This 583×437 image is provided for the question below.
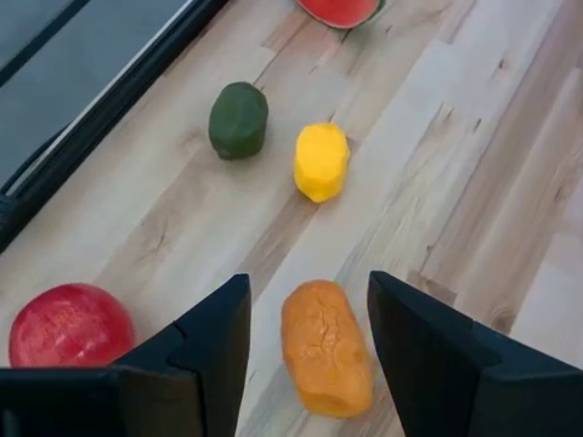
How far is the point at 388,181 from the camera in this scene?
1.170 ft

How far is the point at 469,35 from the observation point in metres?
0.416

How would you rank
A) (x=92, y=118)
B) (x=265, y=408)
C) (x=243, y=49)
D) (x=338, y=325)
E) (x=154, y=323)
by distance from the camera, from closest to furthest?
(x=338, y=325), (x=265, y=408), (x=154, y=323), (x=92, y=118), (x=243, y=49)

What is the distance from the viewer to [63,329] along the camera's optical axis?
0.249 meters

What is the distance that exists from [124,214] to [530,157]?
370 mm

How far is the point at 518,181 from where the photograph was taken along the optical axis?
1.145ft

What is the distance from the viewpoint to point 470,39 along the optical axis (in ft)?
1.361

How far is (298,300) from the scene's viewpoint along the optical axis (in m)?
0.275

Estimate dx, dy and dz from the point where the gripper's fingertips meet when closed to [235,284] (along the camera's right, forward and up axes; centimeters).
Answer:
(-1.9, -1.2, 0.4)

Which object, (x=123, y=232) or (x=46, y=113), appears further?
(x=46, y=113)

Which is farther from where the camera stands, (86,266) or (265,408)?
(86,266)

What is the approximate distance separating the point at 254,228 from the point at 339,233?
7.4cm

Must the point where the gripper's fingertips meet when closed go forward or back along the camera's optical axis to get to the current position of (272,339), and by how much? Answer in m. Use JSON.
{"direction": "forward", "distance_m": 0.199}

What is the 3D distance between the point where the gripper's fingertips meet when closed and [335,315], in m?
0.163

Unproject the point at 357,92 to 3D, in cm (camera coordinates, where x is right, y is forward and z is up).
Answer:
(6.5, 39.7, 12.5)

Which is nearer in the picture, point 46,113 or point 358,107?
point 358,107

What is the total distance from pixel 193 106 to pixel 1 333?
0.273 metres

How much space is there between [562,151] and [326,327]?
27.2 centimetres

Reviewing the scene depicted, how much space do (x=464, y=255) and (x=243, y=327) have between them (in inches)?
11.08

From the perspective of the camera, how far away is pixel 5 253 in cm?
35.0

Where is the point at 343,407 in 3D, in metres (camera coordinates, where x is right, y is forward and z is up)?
(0.033, 0.251, -0.121)

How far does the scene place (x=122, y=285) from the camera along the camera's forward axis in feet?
1.091

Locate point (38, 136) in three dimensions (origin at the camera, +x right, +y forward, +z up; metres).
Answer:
(-0.994, 1.486, 0.322)

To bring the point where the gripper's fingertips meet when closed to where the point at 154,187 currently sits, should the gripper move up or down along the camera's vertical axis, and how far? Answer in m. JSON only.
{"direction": "up", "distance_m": 0.050}

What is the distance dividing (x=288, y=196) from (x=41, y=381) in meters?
0.324

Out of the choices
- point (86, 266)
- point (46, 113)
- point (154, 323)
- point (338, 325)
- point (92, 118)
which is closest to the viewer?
point (338, 325)

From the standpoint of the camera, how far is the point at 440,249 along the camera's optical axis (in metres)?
0.330
